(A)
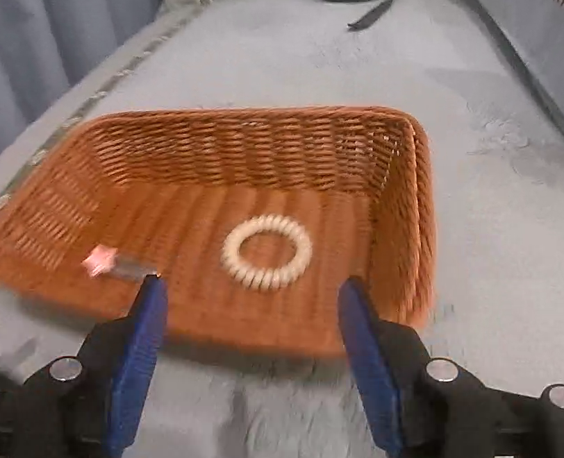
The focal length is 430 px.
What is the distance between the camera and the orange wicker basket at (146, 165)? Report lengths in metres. 0.365 metres
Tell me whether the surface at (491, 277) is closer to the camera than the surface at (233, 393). no
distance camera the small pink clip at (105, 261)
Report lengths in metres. 0.279 metres
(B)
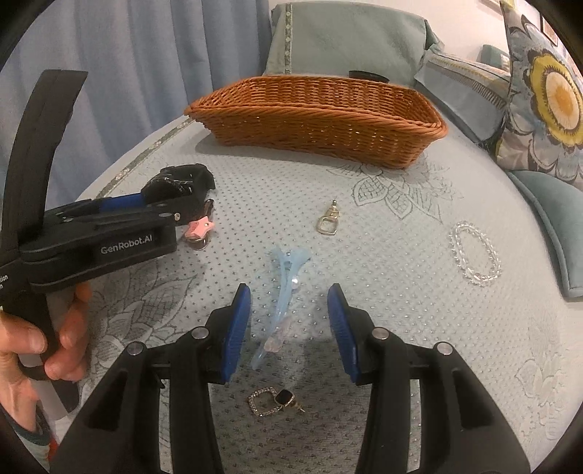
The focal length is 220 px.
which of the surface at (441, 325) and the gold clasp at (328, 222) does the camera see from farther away the gold clasp at (328, 222)
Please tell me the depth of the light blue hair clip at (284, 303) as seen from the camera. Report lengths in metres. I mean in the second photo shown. 0.124 metres
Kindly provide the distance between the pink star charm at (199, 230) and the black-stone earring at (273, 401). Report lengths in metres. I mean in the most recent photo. 0.120 metres
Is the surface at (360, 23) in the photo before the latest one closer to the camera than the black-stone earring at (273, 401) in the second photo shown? no
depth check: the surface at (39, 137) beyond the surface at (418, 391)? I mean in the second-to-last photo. yes
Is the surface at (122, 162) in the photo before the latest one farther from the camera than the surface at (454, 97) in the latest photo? no
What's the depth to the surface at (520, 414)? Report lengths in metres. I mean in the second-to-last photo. 0.068 metres
